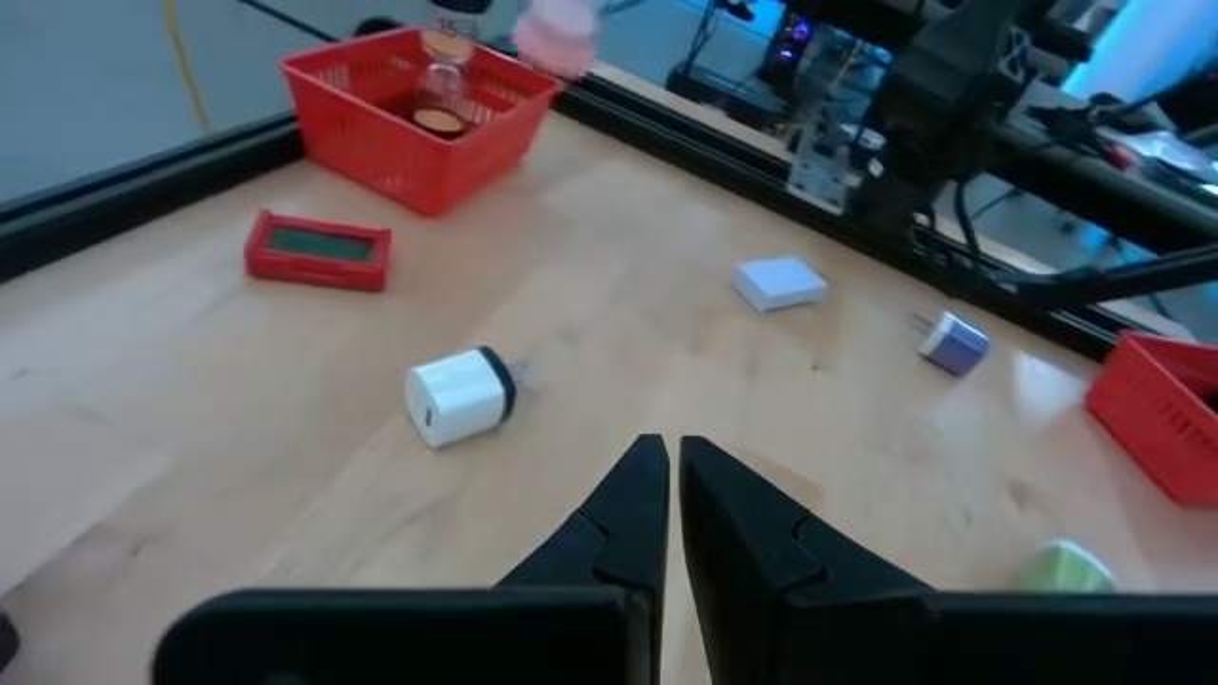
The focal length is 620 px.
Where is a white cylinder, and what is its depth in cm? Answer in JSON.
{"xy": [461, 396], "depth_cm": 23.6}
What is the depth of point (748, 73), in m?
3.14
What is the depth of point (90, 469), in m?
0.20
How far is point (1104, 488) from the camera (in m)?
0.37
